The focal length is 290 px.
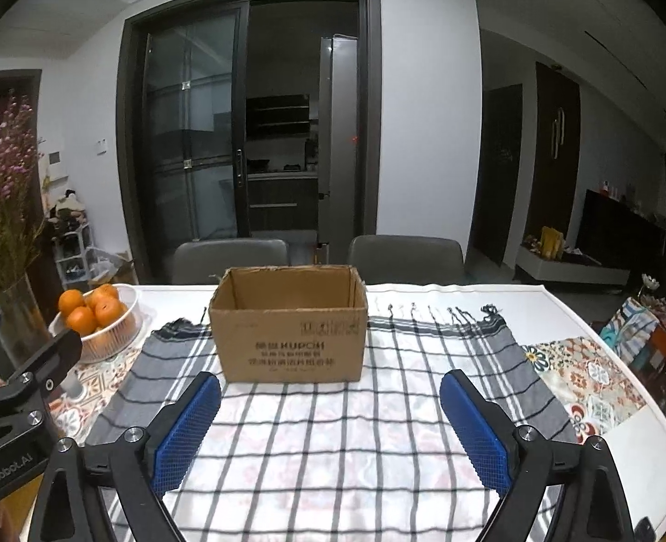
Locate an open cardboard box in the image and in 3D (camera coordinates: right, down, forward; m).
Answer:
[291,329], at (-0.060, 0.083, 0.397)

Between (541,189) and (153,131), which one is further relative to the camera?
(541,189)

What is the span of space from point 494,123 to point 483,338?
3.25 metres

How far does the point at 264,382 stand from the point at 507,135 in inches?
131.56

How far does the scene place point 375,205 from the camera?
152.7cm

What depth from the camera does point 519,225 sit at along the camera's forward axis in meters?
2.48

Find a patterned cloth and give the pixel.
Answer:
[589, 378]

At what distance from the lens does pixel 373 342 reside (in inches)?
21.93

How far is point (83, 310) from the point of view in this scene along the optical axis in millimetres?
417

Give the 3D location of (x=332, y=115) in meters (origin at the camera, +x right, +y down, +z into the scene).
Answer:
(0.001, -0.931, 1.537)

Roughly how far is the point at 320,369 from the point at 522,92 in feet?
10.65

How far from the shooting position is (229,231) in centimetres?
168.7

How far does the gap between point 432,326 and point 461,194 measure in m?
1.18

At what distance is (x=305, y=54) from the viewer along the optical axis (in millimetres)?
2738

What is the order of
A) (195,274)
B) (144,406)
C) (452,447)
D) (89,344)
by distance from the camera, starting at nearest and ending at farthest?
(452,447) < (144,406) < (89,344) < (195,274)

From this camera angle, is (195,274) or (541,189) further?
(541,189)

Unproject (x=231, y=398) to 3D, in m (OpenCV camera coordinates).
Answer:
(-0.165, 0.204, 0.410)

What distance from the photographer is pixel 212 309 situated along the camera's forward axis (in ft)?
1.29

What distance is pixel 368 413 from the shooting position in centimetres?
39.5
